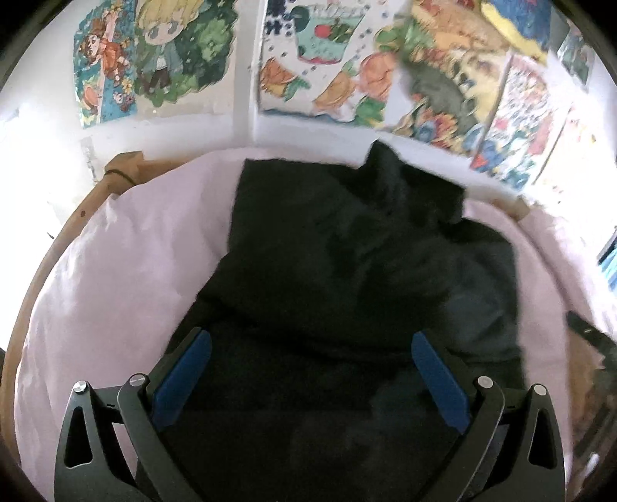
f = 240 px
Find the depth of the spot at (427, 376).
=> 8.8cm
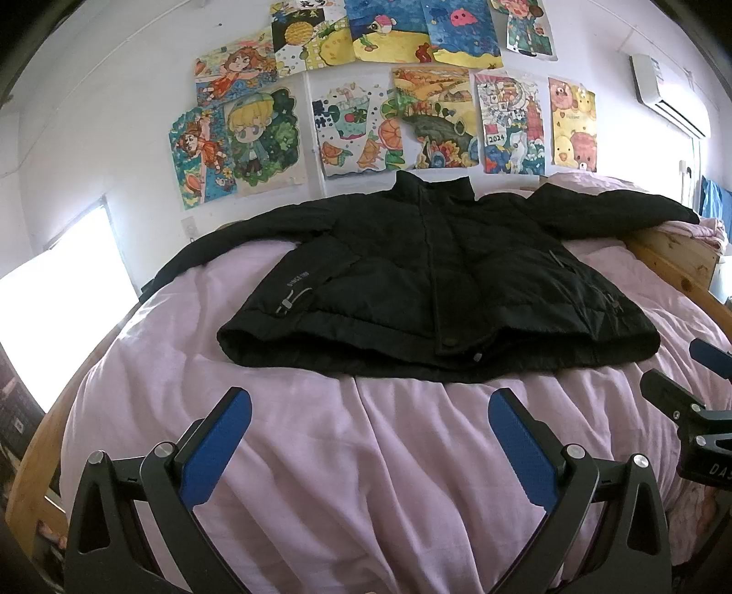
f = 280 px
Find the depth of the spot at (436, 388).
=> 20.4cm
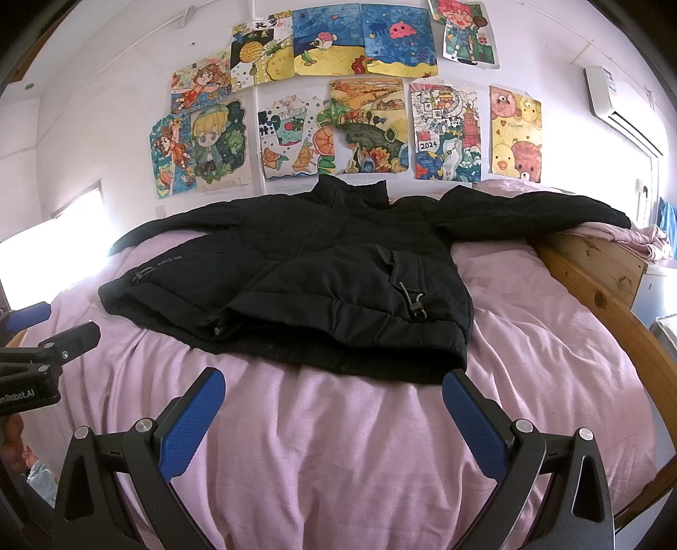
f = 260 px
Find the depth of the spot at (150, 229).
=> 48.8cm
